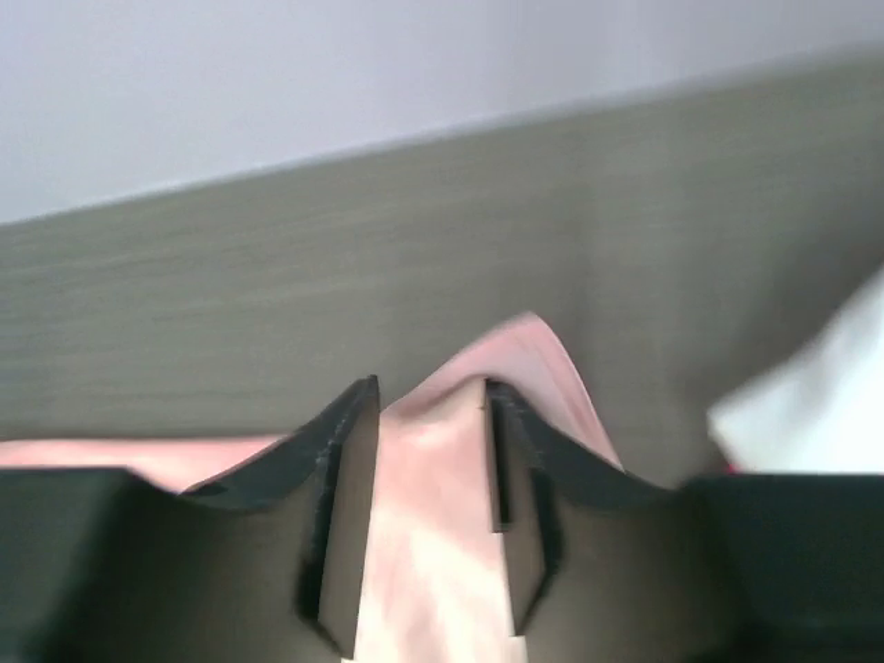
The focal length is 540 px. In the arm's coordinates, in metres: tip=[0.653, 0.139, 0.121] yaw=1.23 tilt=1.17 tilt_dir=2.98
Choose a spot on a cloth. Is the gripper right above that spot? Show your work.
Cloth: at (434, 607)
Going straight down, the gripper lands at: (522, 423)
Error right in the image ~ -0.042 m
Error up in the image ~ -0.078 m
Image right, in the arm's axes = (cos(yaw), sin(yaw)) = (cos(1.23), sin(1.23)) = (0.334, 0.942)
Image up, in the arm's axes = (-sin(yaw), cos(yaw)) = (-0.942, 0.334)
Move = error right * image right + error up * image up = -0.042 * (0.334, 0.942) + (-0.078) * (-0.942, 0.334) = (0.059, -0.066) m
Goal = tip + move = (0.653, 0.139) + (0.059, -0.066) = (0.712, 0.073) m
Length of the move = sqrt(0.059**2 + (-0.066)**2) = 0.089 m
Lined up (within 0.02 m)? 0.089 >= 0.02, so no
